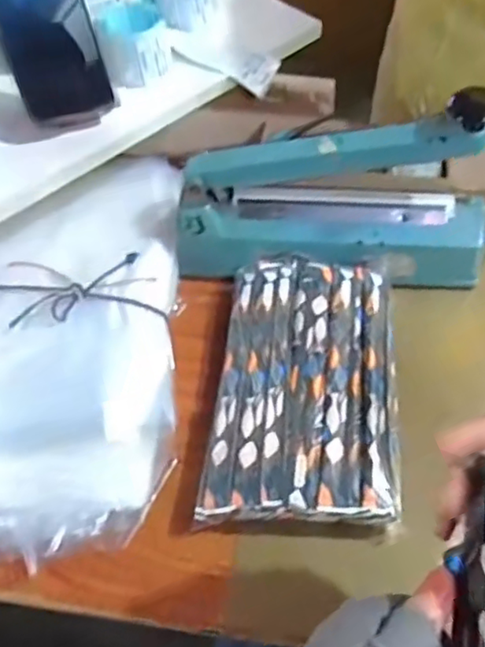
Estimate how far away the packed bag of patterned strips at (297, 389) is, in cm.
54.0
